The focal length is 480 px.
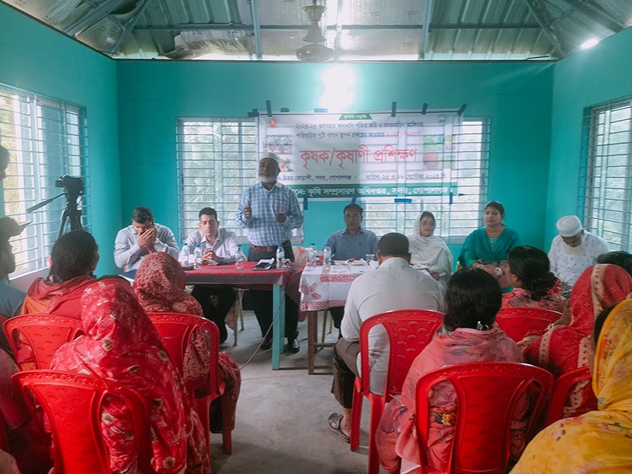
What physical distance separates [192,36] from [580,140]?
4.23 m

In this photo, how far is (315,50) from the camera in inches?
185

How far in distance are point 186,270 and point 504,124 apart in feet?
12.6

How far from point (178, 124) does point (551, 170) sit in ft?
13.8

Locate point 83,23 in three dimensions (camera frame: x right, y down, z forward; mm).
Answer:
(-2159, -1989, 4479)

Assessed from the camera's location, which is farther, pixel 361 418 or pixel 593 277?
pixel 361 418

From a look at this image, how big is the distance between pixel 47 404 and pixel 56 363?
4.8 inches

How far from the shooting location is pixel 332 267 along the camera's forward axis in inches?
158

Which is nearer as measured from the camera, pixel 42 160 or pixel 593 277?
pixel 593 277

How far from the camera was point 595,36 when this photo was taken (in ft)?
15.3

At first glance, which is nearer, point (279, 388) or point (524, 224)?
point (279, 388)

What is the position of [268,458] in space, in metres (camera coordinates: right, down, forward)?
(-0.25, 1.15, 2.51)

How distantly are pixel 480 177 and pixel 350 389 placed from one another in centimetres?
364

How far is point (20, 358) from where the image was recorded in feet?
6.96

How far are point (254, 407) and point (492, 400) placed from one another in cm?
188

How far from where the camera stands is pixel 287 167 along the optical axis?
5.45 m

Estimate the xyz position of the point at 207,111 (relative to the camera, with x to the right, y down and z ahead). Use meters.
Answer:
(-1.21, -1.40, 5.39)

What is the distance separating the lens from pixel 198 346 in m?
2.22

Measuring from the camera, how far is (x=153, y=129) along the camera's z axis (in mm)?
5386

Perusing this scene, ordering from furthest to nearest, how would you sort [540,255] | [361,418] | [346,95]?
[346,95], [361,418], [540,255]

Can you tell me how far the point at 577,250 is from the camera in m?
4.05

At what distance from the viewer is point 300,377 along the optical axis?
11.8 ft

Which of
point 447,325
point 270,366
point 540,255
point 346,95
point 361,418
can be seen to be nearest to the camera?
point 447,325
